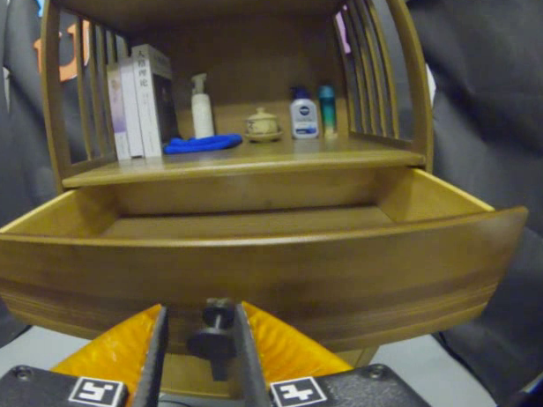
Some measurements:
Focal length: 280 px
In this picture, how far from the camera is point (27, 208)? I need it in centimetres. 89 cm
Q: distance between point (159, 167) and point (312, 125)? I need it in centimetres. 38 cm
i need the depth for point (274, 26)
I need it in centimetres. 57 cm
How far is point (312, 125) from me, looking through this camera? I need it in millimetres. 622 mm
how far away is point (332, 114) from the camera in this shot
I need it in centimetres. 64 cm
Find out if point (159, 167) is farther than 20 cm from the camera Yes
